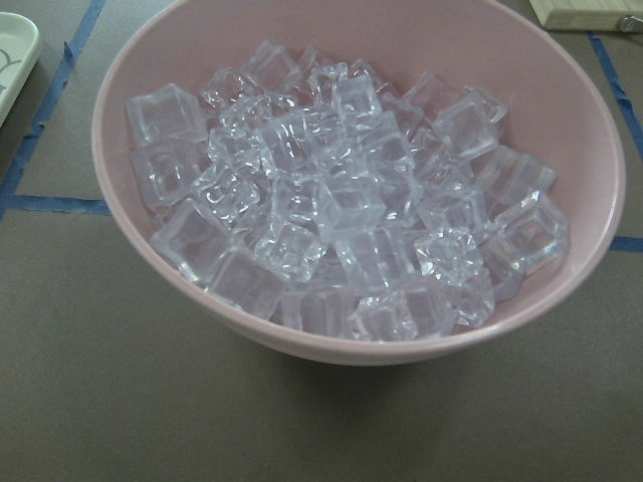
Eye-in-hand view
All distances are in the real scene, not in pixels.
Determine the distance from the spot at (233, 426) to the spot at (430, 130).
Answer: around 170 millimetres
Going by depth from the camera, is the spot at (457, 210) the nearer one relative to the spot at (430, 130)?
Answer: yes
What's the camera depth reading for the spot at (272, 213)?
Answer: around 195 millimetres
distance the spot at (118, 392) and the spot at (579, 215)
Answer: around 213 millimetres
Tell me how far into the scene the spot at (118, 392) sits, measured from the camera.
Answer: around 213 millimetres
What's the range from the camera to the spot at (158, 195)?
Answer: around 189 millimetres
